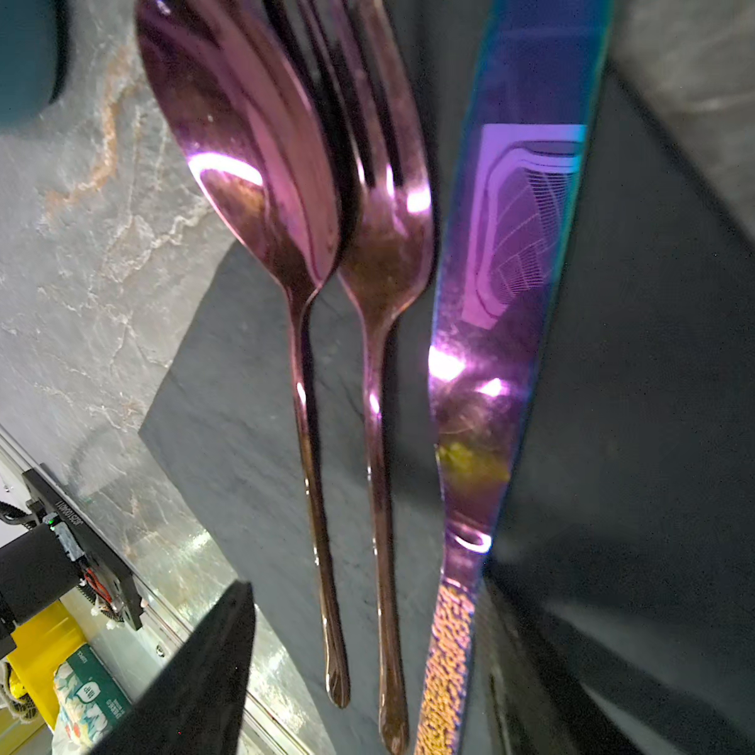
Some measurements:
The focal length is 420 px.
If the picture were mirrored vertically, on which side of the knife at (543,45) would the purple spoon at (233,100) show up, left or right?
Answer:
left
If someone looks at a mirrored copy of this photo, which side, right or left, should they search for the knife at (543,45)?
Answer:
left
